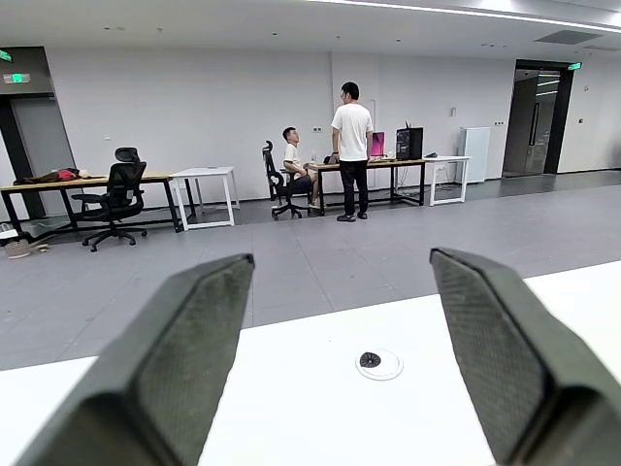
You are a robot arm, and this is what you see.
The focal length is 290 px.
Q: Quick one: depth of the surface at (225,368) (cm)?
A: 8.1
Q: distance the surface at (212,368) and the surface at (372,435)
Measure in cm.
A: 28.7
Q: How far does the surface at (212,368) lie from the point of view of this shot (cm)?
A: 7.3
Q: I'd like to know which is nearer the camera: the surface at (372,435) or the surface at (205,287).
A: surface at (205,287)
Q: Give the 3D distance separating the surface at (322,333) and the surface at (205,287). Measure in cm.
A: 40.0
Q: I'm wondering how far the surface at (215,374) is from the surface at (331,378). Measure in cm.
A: 32.7
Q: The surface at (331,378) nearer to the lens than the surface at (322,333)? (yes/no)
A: Yes
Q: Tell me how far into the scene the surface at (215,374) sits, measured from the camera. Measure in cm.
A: 7.5
